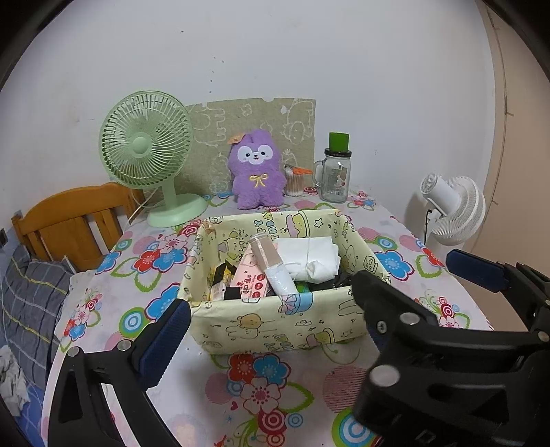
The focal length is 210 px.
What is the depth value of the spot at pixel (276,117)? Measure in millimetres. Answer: approximately 535 millimetres
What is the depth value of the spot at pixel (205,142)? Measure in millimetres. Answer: approximately 541 millimetres
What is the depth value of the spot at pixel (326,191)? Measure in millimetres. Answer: approximately 539 millimetres
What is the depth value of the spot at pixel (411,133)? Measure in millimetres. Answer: approximately 595 millimetres
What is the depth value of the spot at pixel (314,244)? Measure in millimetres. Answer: approximately 255 millimetres
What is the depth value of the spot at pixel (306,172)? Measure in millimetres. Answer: approximately 524 millimetres
